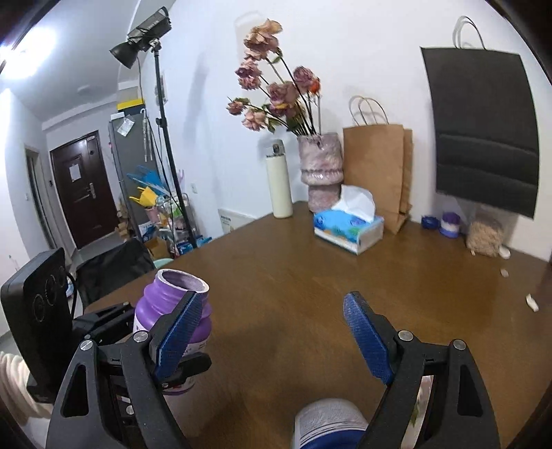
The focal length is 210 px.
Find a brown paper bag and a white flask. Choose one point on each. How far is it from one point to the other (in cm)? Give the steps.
Brown paper bag: pixel (376, 169), depth ≈ 46.6 cm
White flask: pixel (279, 179), depth ≈ 60.0 cm
Gap across the image ≈ 23.8 cm
Depth gap = 60.0 − 46.6 = 13.4 cm
Total distance = √(gap across the image² + depth gap²) = √(23.8² + 13.4²) = 27.3 cm
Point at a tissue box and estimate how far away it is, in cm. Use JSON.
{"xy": [348, 228], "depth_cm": 40.8}
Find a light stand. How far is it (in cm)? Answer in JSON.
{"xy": [165, 138], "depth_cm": 76.1}
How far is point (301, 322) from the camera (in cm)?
27.9
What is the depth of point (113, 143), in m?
1.852
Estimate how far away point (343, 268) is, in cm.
37.5
